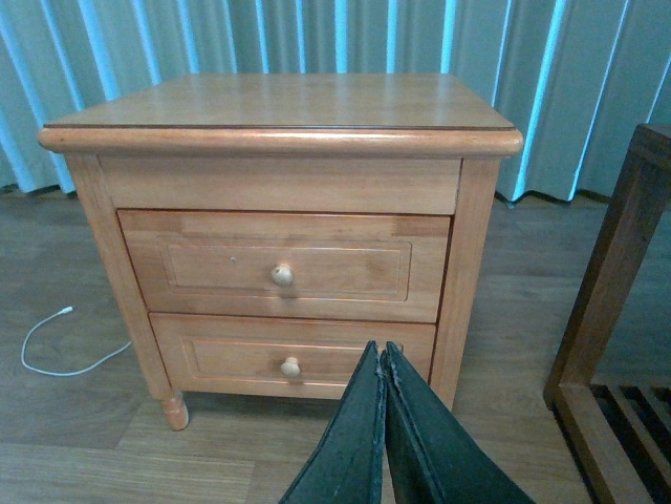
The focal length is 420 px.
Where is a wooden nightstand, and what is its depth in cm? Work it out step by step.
Location: (285, 221)
Edges: (102, 259), (486, 226)
Apparent size = √((486 − 102)² + (259 − 226)²) = 385 px
Actual size ≈ 44.9 cm
Distance = focal length × actual size / apparent size = 420 × 44.9 / 385 = 49.0 cm
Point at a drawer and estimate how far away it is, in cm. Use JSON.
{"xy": [213, 354], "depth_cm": 57.8}
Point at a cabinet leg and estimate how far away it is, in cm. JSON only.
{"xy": [175, 412], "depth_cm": 66.3}
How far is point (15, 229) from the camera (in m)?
1.336
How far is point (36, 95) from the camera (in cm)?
138.3
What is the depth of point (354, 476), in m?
0.060
